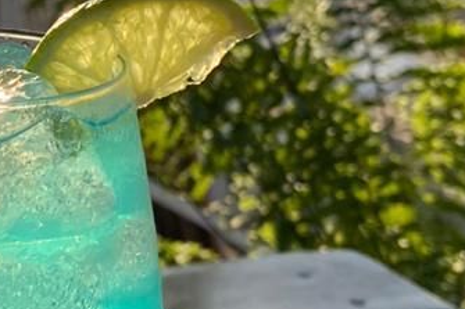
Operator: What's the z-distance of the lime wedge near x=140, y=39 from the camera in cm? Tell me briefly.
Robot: Looks like 36.8 centimetres.
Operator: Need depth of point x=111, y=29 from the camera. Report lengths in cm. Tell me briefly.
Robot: About 36.2 centimetres.
